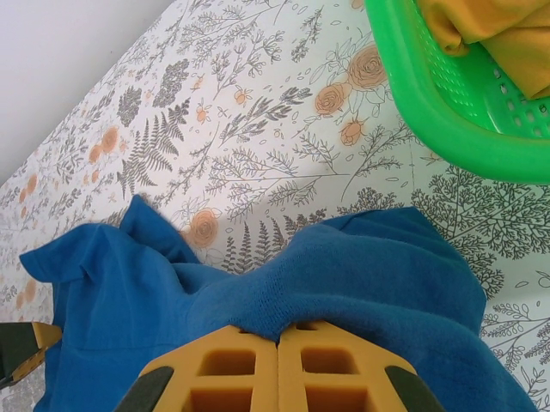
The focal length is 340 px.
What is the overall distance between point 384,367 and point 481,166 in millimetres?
100

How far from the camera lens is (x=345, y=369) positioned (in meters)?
0.07

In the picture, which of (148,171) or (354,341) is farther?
(148,171)

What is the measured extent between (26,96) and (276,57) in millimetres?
507

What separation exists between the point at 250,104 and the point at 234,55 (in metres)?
0.07

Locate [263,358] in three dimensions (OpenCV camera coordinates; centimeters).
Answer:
(-0.2, 3.1, 6.7)

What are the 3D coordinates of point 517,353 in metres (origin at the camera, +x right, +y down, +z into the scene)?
(0.134, 0.082, 0.186)

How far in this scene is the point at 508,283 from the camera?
0.19m

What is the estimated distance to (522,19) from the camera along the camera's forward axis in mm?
184

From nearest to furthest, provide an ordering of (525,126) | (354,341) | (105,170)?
(354,341), (525,126), (105,170)

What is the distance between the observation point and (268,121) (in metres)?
0.32

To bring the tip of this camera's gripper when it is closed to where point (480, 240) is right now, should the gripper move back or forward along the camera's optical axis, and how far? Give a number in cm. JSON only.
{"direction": "forward", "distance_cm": 11.2}

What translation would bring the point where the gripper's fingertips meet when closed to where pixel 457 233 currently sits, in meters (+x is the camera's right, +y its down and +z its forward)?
(0.115, -0.017, 0.120)

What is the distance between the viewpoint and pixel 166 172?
0.40 metres

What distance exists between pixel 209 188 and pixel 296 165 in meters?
0.10

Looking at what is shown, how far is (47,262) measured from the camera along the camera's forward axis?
0.46 meters

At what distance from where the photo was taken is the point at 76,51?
531mm

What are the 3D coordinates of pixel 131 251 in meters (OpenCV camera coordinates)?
(-0.161, 0.051, 0.377)

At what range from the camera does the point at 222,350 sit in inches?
2.82

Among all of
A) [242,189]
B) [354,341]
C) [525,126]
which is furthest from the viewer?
[242,189]

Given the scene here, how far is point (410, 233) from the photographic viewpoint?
0.706ft

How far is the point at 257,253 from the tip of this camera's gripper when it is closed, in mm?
209

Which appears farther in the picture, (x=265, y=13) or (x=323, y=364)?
(x=265, y=13)

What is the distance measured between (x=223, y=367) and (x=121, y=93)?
0.51 m

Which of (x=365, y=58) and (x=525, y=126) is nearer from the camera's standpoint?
(x=525, y=126)

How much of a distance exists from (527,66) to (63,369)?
1.784 ft

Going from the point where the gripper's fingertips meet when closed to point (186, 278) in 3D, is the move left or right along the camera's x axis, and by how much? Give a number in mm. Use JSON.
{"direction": "left", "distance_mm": 87}
